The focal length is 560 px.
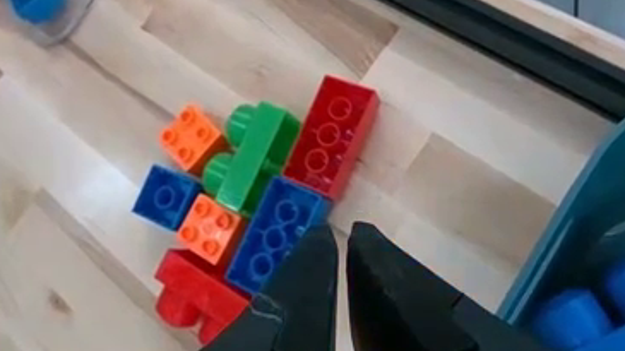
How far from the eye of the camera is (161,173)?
0.336m

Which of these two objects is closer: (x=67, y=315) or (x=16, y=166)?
(x=67, y=315)

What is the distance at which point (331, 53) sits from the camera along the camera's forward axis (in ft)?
1.130

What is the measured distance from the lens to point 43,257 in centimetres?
37.2

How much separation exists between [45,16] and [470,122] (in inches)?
12.46

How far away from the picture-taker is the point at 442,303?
74 mm

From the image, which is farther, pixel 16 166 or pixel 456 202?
pixel 16 166

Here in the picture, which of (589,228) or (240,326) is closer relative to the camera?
(240,326)

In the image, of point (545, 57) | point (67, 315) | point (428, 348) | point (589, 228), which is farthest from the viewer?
point (67, 315)

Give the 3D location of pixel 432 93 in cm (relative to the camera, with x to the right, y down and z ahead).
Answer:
(6.8, -4.7, 32.0)

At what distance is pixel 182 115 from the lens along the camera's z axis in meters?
0.340

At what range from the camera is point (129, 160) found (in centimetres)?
37.0

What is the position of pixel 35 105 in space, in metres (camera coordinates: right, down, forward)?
(-0.206, -0.052, 0.404)

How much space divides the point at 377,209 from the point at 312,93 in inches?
3.28

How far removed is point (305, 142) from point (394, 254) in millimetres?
225

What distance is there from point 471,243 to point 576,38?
0.410ft

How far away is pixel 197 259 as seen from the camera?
1.036 ft

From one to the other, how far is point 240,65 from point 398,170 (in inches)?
4.95

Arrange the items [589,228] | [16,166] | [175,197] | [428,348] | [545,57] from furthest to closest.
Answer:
[16,166], [175,197], [545,57], [589,228], [428,348]

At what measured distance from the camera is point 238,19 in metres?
0.370

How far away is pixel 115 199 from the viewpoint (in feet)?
1.202

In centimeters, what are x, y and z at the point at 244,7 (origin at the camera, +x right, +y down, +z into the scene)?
(-4.6, -11.3, 37.0)

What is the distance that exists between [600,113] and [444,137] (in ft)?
0.262
